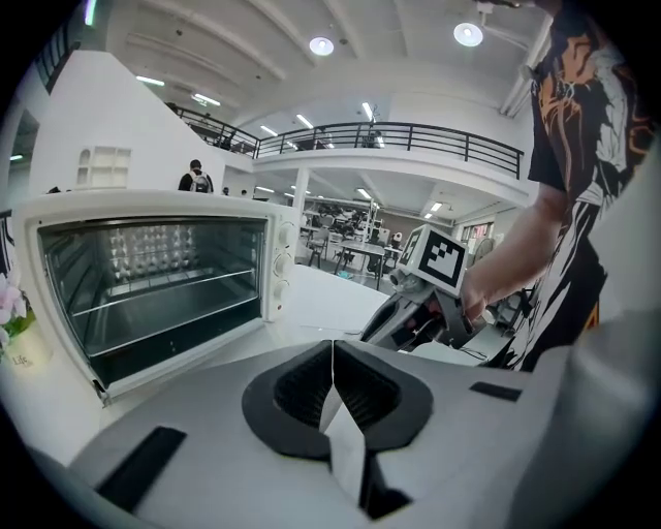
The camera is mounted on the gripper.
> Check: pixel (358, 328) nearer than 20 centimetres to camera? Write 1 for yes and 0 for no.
0
